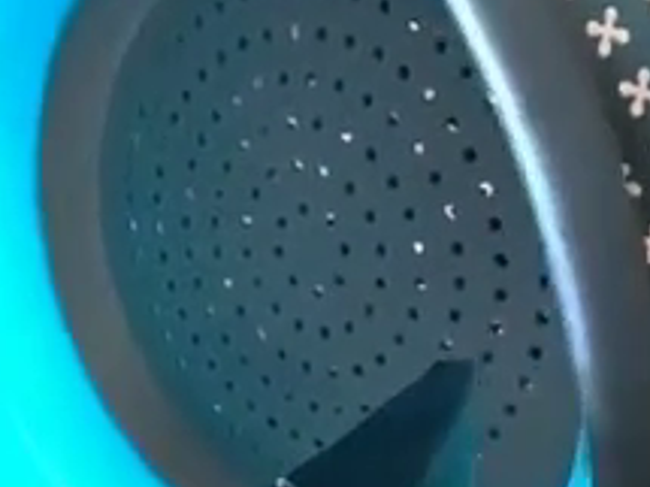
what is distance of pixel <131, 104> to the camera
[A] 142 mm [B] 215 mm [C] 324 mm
B

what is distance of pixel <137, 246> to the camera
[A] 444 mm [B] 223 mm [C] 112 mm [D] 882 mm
B

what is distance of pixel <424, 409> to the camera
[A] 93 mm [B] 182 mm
A

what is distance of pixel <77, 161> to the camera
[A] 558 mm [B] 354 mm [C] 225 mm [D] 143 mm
C

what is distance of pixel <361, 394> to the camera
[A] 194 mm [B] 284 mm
A

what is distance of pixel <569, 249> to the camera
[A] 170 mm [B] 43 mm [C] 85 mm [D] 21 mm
C

